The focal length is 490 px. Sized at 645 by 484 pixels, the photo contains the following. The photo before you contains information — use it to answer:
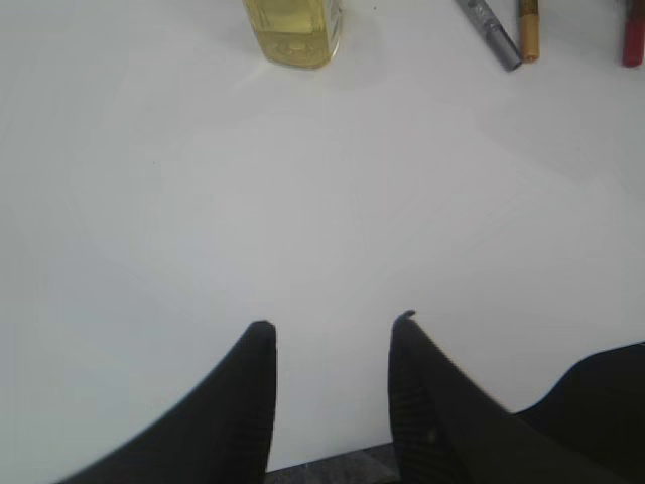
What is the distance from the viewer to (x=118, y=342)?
363 mm

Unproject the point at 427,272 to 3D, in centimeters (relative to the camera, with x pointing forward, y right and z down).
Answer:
(35.6, 7.5, 3.4)

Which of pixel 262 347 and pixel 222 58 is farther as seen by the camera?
pixel 222 58

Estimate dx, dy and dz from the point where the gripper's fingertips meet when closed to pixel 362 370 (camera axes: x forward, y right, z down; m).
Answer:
(0.227, 0.025, 0.070)

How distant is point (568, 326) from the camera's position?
13.49 inches

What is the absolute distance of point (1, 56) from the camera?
0.411 meters

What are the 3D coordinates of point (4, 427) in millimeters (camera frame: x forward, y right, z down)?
(360, -229, 146)

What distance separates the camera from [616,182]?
0.357 m

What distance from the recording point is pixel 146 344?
0.362 meters

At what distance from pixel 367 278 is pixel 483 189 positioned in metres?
0.107

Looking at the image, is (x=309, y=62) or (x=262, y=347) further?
(x=309, y=62)

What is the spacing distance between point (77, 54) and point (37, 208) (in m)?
0.128

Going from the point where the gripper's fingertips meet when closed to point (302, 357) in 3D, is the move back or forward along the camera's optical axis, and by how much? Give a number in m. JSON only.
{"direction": "forward", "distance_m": 0.232}

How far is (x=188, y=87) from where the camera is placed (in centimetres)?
39.4

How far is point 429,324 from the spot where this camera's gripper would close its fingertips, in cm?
24.3

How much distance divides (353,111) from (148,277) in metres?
0.198

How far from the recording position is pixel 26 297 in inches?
14.72

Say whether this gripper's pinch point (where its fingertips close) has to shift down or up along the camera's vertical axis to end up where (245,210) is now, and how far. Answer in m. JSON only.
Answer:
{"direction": "up", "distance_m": 0.043}

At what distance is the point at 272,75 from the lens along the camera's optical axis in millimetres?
391

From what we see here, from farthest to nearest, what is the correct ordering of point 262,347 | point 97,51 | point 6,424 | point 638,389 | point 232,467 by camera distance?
point 97,51 → point 6,424 → point 638,389 → point 262,347 → point 232,467

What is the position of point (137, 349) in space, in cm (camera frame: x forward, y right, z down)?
(36.1, -13.4, 9.0)

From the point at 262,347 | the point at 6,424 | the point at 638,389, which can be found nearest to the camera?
the point at 262,347

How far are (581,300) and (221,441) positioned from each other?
33.5 cm

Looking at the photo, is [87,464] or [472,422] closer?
[472,422]

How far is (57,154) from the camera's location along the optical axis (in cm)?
39.2

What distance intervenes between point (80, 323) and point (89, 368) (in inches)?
1.32
